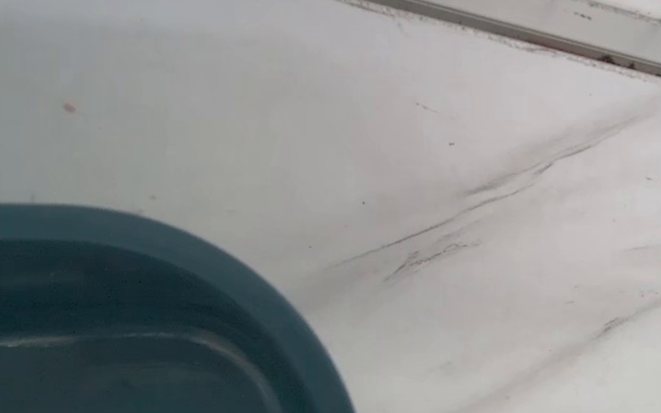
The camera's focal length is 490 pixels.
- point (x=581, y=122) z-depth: 6.6 inches
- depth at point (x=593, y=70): 6.8 inches
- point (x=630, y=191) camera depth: 6.4 inches
